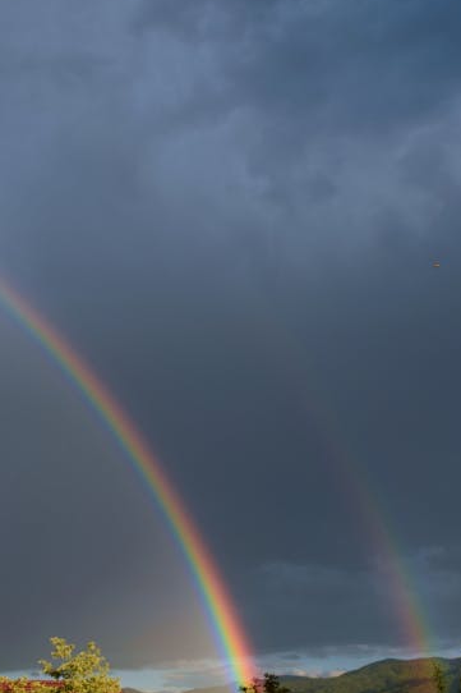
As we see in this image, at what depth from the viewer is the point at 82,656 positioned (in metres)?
47.8

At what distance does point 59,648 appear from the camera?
47854 millimetres

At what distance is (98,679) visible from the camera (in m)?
47.5

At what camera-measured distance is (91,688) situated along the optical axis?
154 feet

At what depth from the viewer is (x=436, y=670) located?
23.7 metres
